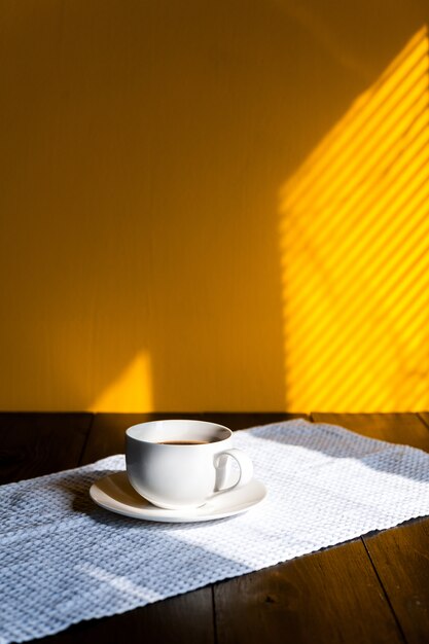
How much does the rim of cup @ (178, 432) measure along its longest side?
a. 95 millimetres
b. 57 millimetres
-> a. 95 millimetres
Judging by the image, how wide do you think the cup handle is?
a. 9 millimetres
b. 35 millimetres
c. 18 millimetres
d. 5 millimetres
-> b. 35 millimetres
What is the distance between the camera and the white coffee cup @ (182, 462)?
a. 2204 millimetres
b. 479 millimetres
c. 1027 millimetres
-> c. 1027 millimetres
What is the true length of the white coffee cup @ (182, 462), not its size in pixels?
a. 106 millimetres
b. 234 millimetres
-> a. 106 millimetres
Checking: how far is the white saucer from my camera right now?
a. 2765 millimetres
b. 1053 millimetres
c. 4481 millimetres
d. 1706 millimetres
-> b. 1053 millimetres
